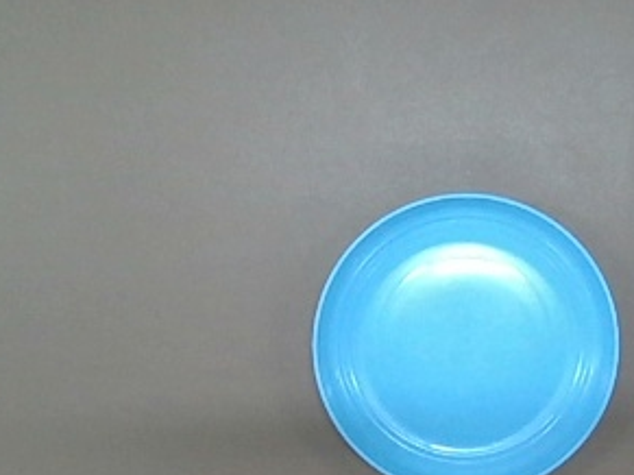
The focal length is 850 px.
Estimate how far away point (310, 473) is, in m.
0.579
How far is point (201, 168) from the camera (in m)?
0.559
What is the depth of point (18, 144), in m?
0.557
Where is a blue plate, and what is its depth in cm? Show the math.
Location: (465, 327)
Endpoints: (314, 345), (617, 345)
Size in the image = 617 − 314 = 303 px
True size ≈ 19.8 cm
Distance = focal length × true size ÷ size in the image = 850 × 19.8 ÷ 303 = 55.5 cm
